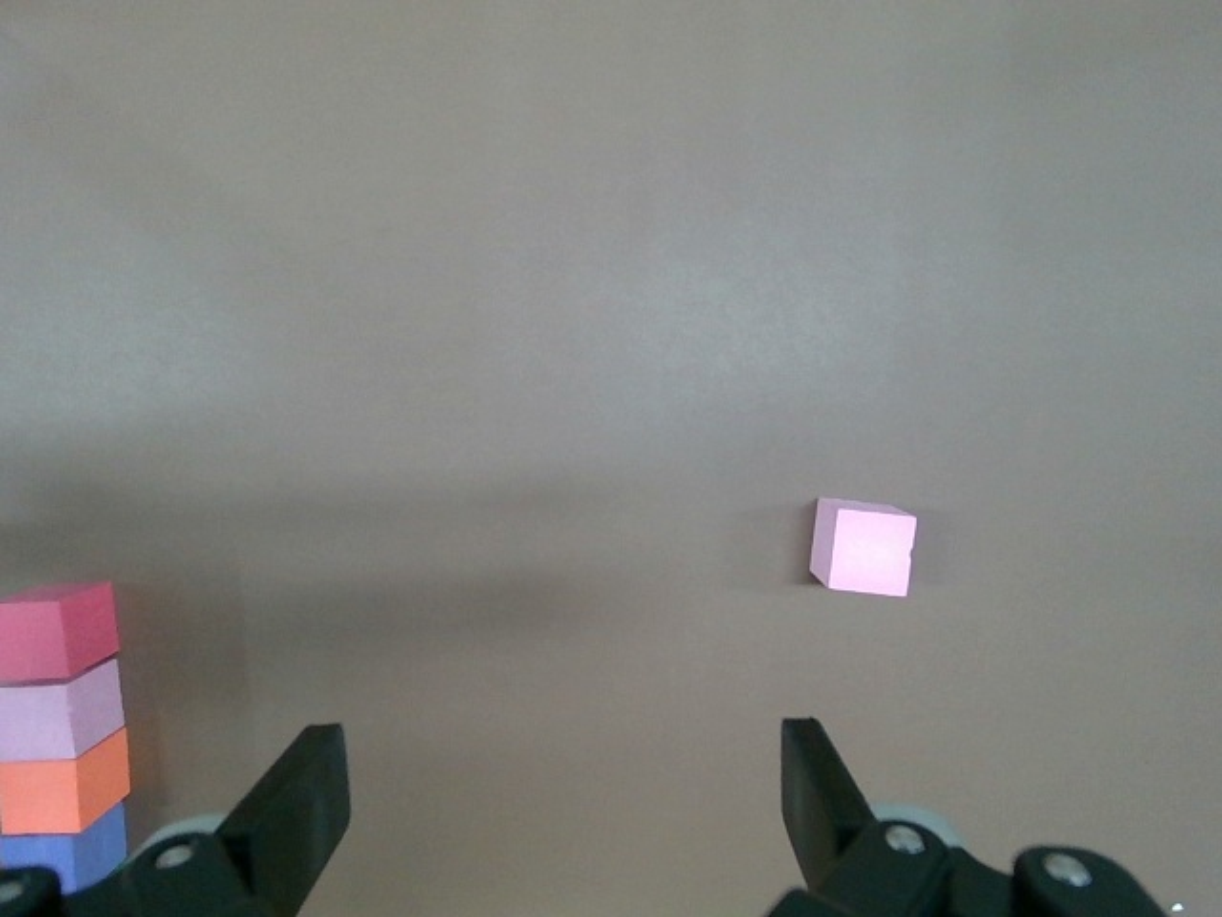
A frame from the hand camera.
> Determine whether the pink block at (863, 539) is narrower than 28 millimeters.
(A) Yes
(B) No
(B) No
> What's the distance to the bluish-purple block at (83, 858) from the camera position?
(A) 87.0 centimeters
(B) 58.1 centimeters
(B) 58.1 centimeters
